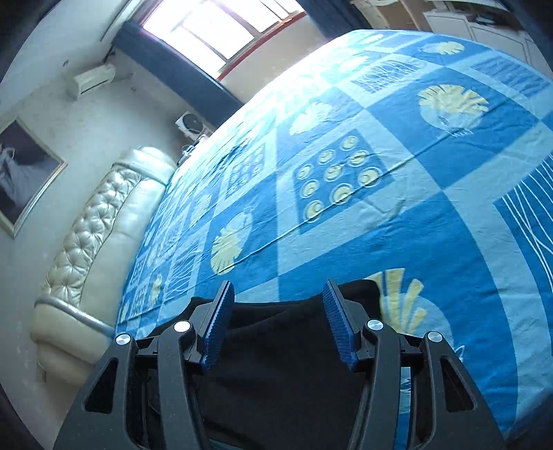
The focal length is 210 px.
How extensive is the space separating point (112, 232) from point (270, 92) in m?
1.324

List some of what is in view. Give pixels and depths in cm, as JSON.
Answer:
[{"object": "padded cream headboard", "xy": [97, 225], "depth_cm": 104.6}, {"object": "black pants", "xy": [277, 346], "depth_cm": 19.9}, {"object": "blue patterned bedspread", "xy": [380, 208], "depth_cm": 21.8}]

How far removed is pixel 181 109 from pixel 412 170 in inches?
129.61

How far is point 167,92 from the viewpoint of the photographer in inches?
89.23

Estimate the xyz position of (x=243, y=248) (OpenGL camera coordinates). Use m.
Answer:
(-0.062, -0.028, -0.365)

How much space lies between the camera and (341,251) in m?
0.229

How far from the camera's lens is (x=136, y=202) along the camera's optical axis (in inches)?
51.70

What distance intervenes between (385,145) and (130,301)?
3.720ft

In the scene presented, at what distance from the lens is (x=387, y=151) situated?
0.817 ft

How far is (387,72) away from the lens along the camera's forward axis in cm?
34.7

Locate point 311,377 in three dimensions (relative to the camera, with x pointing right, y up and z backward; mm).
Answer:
(30, -136, -162)

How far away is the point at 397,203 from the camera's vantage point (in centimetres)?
20.5

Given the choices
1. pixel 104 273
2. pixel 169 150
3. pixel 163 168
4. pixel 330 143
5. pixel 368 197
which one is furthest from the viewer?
pixel 169 150

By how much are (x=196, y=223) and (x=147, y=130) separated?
2.268 meters

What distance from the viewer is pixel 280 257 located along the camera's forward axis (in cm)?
29.3

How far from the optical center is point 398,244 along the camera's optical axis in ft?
0.604

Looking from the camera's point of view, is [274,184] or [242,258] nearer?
[242,258]

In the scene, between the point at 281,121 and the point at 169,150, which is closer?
the point at 281,121
